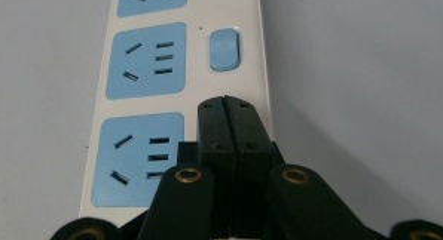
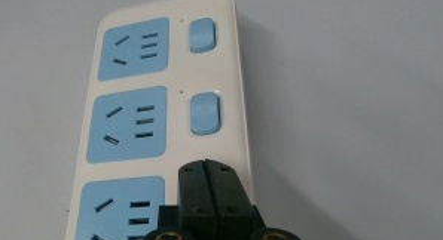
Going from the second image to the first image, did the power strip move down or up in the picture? Up.
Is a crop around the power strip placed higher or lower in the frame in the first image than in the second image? Higher.
